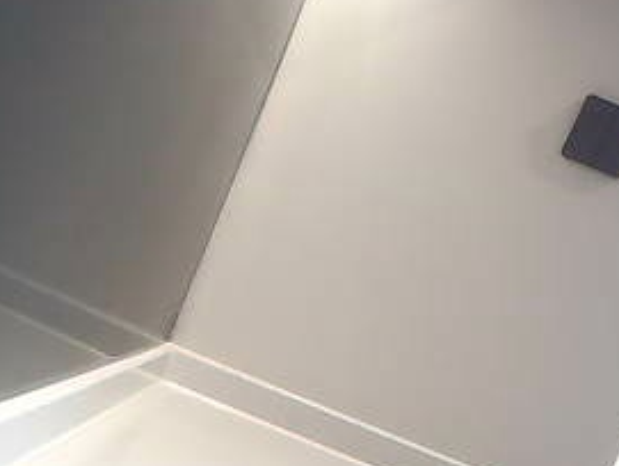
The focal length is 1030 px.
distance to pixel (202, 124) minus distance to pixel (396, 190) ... -1 ft
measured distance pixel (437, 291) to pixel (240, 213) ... 1 ft
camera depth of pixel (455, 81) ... 5 ft
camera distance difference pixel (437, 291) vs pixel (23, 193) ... 2 ft
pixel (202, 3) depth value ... 3 ft
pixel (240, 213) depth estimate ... 5 ft
